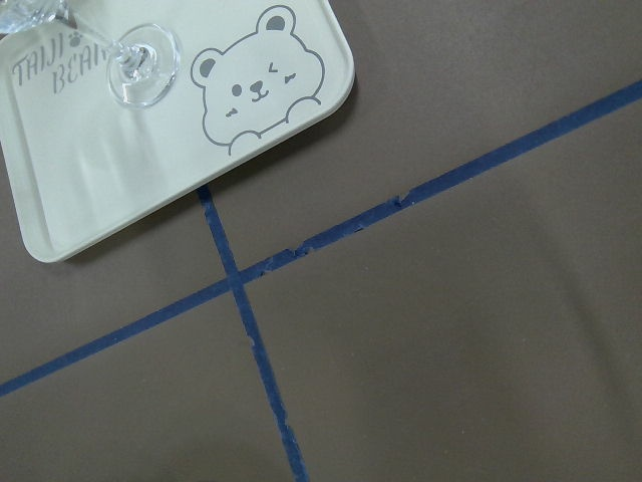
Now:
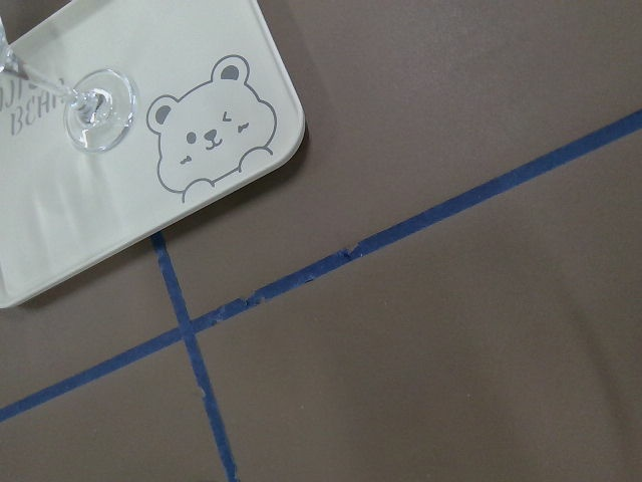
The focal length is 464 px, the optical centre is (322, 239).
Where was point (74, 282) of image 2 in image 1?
[120, 237]
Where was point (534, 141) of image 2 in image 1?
[594, 83]
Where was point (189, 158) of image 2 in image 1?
[234, 110]
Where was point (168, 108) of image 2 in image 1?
[212, 61]
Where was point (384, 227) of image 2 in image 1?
[437, 174]
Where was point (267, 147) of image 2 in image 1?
[315, 97]
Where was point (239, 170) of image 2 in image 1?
[286, 121]
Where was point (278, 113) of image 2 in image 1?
[326, 63]
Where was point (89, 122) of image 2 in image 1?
[132, 76]
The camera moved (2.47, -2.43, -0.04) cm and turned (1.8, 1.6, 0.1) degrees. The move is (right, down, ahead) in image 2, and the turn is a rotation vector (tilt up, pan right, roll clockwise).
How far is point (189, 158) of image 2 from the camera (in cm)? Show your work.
Match in image 1: (234, 110)
Lens distortion: small
Without the rotation = (234, 110) rotated by (-1.8, -1.6, -0.1) degrees = (221, 125)
Shift in y = 125 - 158 = -33 px
Pixels from centre = 125 - 239 = -114 px
Depth = (focal length * move down - pixels from centre * move ahead) / shift = (464 * (-2.43) - (-114) * (-0.04)) / (-33) = (-1127.52 - 4.56) / (-33) = -1132.08 / (-33) = 34.3 cm
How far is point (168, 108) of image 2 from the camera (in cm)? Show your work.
Match in image 1: (212, 61)
Lens distortion: small
Without the rotation = (212, 61) rotated by (-1.8, -1.6, -0.1) degrees = (199, 77)
Shift in x = 199 - 168 = 31 px
Pixels from centre = 199 - 322 = -123 px
Depth = (focal length * move right - pixels from centre * move ahead) / shift = (464 * 2.47 - (-123) * (-0.04)) / 31 = (1146.08 - 4.92) / 31 = 1141.16 / 31 = 36.8 cm
